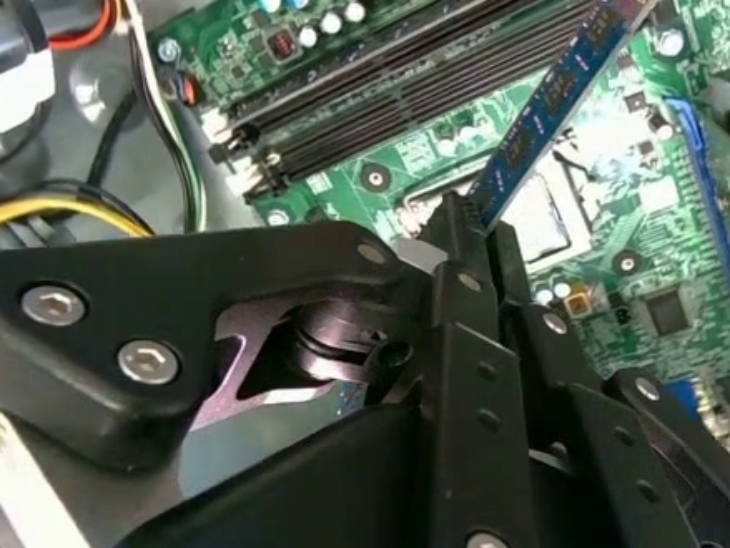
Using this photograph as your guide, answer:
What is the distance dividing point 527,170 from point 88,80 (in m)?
0.183

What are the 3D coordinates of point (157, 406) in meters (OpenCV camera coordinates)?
(-0.022, 0.014, 0.072)

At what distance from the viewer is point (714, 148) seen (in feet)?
0.666

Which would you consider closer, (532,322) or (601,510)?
(601,510)

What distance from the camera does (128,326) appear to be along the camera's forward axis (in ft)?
0.259

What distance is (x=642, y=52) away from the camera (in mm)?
217

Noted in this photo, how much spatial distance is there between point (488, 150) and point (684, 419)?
148 mm

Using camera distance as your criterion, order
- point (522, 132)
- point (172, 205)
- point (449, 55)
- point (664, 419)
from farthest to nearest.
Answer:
point (172, 205) → point (449, 55) → point (522, 132) → point (664, 419)

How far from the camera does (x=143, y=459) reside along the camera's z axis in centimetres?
7.5

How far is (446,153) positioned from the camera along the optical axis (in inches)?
9.29

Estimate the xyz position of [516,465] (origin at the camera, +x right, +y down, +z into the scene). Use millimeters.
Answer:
(18, 23, 78)

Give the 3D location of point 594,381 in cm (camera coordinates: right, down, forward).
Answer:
(4.1, 1.9, 11.5)

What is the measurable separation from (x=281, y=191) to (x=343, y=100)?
0.043m

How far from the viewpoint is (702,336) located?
0.270 meters

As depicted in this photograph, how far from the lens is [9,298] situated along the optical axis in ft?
0.246

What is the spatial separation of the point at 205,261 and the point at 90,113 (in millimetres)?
199

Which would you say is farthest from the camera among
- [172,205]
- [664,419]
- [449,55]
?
[172,205]

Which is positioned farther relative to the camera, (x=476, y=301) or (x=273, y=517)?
(x=476, y=301)

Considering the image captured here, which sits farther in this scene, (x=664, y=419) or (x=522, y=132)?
(x=522, y=132)

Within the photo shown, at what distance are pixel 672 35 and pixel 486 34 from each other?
0.062 meters

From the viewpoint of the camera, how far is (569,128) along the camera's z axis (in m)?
0.234

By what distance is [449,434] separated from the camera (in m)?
0.079
